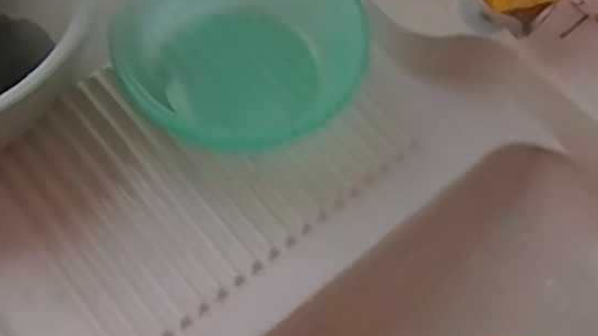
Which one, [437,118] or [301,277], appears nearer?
[301,277]

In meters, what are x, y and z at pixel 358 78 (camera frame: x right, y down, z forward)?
(0.050, -0.076, 0.598)

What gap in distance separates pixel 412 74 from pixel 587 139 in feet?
0.56

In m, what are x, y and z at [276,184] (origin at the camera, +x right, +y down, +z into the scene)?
(-0.021, 0.015, 0.631)

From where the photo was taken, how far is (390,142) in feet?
2.18

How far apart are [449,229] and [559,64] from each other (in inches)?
7.22

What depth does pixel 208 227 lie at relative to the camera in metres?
0.60

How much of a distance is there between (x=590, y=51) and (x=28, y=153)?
52.5 cm

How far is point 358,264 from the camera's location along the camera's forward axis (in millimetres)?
613

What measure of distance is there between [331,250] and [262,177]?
8.9 cm

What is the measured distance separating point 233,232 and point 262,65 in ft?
0.55

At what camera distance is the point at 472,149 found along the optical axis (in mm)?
674

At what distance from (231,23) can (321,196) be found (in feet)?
0.63

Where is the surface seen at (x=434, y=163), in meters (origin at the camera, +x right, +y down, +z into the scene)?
(0.126, -0.004, 0.663)

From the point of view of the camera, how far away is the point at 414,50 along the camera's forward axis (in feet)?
2.23

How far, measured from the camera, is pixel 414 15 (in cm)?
68.1

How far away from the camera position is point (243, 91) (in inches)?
25.93

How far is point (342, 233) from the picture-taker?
2.042 feet

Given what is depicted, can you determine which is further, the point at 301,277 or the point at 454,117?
the point at 454,117

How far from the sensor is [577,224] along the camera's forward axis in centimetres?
68.5

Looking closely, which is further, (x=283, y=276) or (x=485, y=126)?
(x=485, y=126)
